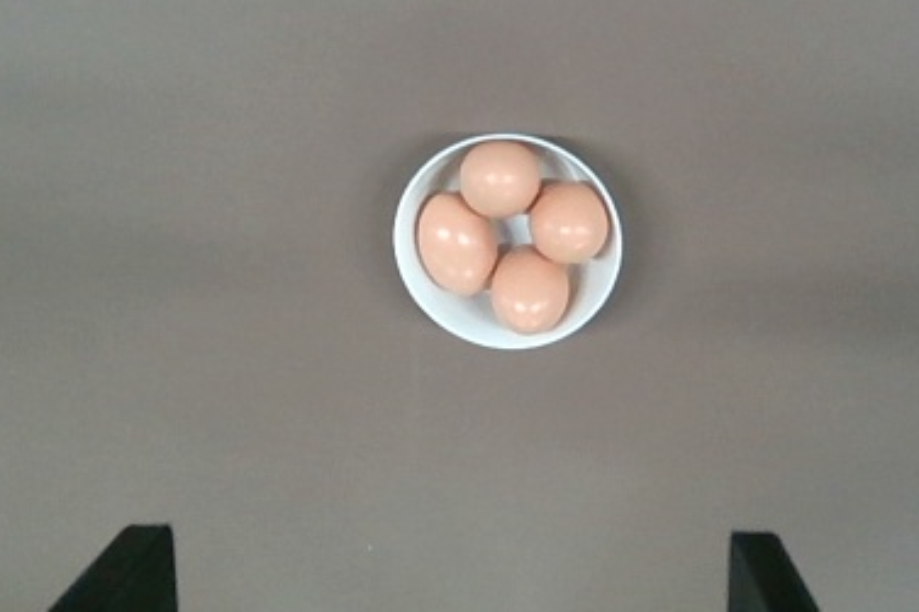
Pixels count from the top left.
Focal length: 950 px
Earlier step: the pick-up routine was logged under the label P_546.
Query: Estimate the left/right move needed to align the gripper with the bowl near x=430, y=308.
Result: 3.6cm to the left
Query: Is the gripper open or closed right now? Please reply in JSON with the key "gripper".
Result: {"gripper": "open"}
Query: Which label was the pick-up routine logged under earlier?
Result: It was logged under the label P_546.
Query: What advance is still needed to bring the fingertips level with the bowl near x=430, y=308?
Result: About 34.4cm
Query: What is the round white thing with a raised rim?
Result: A white bowl
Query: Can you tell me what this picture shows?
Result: A white bowl holding four light brown eggs sits on a plain grey-brown surface, with two dark gripper fingers at the bottom edge of the view.
